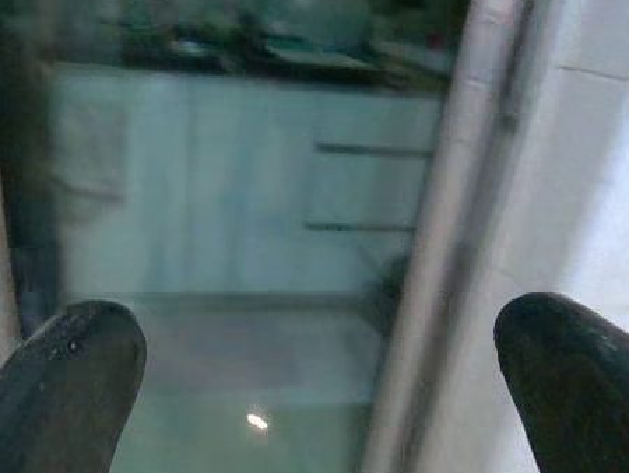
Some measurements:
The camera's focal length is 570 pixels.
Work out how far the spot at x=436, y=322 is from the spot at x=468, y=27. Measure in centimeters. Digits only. 41.8
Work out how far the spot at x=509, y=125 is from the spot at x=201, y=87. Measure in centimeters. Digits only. 42.7
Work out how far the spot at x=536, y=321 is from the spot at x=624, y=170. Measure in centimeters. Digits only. 62.1
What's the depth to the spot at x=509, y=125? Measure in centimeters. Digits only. 76.8
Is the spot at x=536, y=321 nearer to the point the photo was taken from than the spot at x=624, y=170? Yes
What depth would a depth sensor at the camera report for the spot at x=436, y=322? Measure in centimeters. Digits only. 87.5
